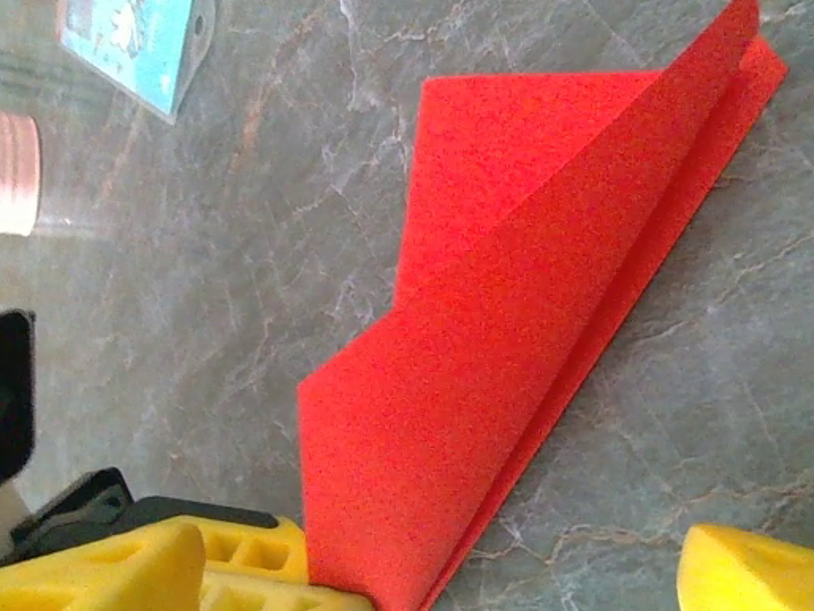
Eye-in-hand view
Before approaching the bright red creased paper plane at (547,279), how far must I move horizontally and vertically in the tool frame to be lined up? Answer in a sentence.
In the gripper's frame, pointing the fingers straight at the bright red creased paper plane at (547,279) calls for a shift of 1.8 centimetres to the right and 3.3 centimetres up.
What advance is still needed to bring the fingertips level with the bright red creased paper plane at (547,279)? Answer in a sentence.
The forward distance from the fingertips along the tool axis to the bright red creased paper plane at (547,279) is 3.0 centimetres.
